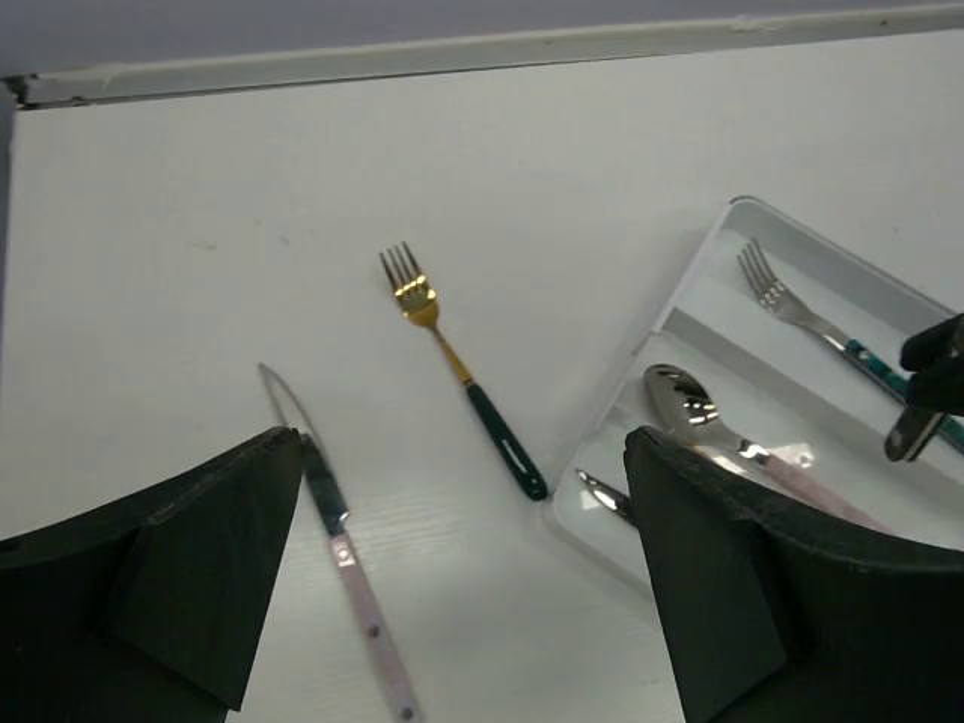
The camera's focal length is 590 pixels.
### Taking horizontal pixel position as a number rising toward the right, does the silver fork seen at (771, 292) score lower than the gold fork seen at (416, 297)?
no

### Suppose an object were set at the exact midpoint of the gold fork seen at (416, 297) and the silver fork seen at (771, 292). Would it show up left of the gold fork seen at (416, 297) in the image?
no

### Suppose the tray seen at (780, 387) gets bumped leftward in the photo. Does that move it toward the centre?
yes

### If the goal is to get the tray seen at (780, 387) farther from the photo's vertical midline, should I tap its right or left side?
left

